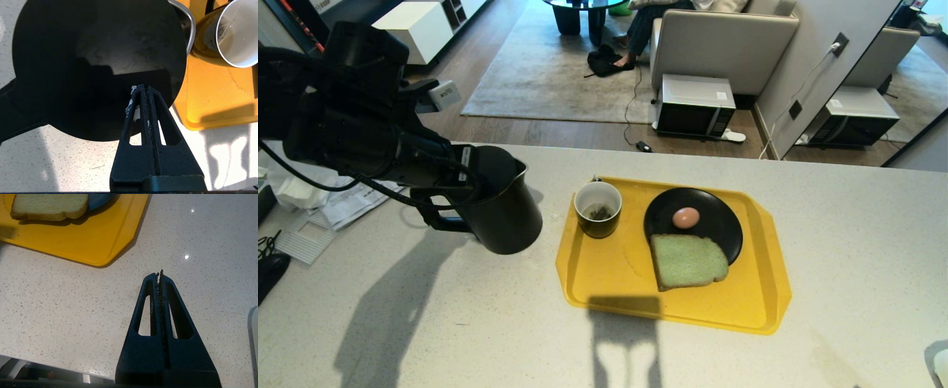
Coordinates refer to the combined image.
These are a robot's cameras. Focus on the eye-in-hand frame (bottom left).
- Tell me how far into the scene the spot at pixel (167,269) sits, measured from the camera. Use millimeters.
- about 333 millimeters
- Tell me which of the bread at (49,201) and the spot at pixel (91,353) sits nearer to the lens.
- the spot at pixel (91,353)
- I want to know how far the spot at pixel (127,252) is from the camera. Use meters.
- about 0.346 meters
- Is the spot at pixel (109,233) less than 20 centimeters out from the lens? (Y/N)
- N
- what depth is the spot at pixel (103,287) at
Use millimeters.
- about 319 millimeters
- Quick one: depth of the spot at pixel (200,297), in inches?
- about 12.4 inches
